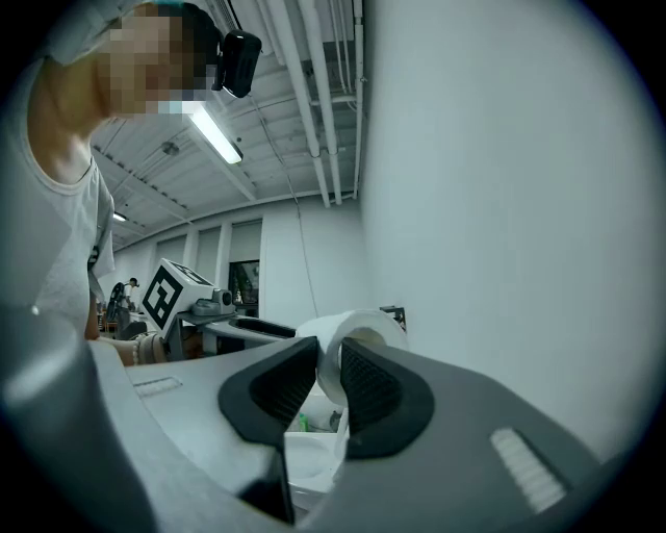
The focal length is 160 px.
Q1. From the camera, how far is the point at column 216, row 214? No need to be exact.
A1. roughly 260 centimetres

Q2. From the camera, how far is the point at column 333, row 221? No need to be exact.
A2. roughly 219 centimetres

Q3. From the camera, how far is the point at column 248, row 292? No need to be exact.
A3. roughly 234 centimetres

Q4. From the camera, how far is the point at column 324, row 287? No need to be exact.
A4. roughly 197 centimetres

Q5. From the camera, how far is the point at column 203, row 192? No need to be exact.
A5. roughly 206 centimetres

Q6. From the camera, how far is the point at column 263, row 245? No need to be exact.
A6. roughly 226 centimetres

